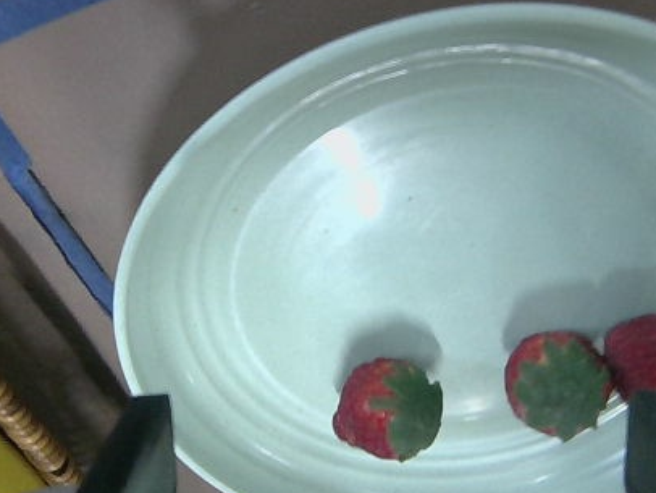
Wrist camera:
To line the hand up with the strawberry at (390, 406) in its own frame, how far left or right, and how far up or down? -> 0.1cm to the right, 3.3cm down
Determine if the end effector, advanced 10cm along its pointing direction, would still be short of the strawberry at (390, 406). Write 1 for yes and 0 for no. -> 0
